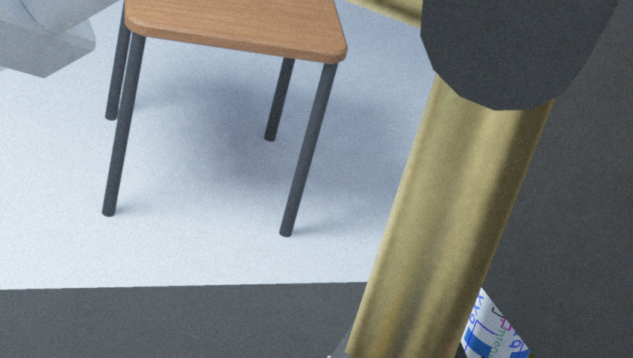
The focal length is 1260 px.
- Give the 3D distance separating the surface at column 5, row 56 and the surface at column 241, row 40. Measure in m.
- About 1.55 metres.
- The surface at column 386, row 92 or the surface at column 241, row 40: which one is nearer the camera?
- The surface at column 241, row 40.
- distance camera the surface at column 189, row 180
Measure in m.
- The surface at column 189, row 180 sits about 2.80 metres away.
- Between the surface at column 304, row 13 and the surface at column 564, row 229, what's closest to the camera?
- Going with the surface at column 564, row 229.
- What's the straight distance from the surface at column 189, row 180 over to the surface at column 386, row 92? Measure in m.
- Around 0.77 metres.
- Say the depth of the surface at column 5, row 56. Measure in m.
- It's roughly 0.88 metres from the lens.
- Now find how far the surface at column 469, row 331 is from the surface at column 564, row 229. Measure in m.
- I get 0.21 metres.
